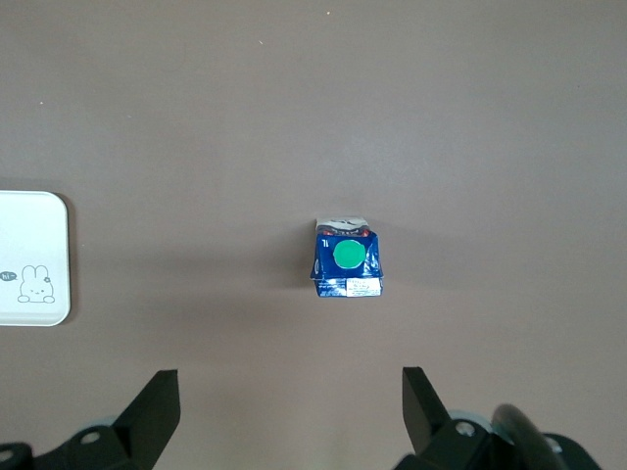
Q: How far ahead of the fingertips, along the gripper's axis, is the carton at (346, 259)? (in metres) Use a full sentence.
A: Ignoring sideways offset, the carton at (346, 259) is ahead of the fingertips along the gripper's axis by 0.264 metres.
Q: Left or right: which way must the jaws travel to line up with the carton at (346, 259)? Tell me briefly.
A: Measured against the claw, the carton at (346, 259) lies right.
